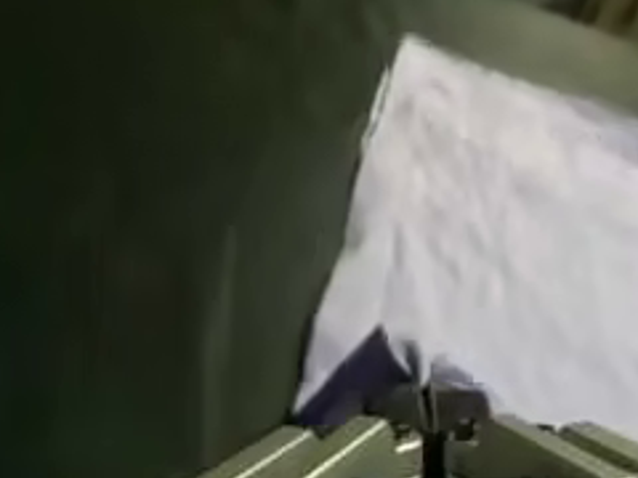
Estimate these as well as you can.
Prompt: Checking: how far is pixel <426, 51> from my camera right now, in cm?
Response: ~55.1 centimeters

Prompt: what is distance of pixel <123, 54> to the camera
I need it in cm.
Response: ~45.4 centimeters

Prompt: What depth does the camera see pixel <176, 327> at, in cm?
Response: ~32.1 centimeters

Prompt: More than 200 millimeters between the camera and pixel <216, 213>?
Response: Yes

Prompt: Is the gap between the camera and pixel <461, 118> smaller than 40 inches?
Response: Yes

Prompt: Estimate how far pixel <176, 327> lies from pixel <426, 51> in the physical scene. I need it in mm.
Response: ~301 millimeters

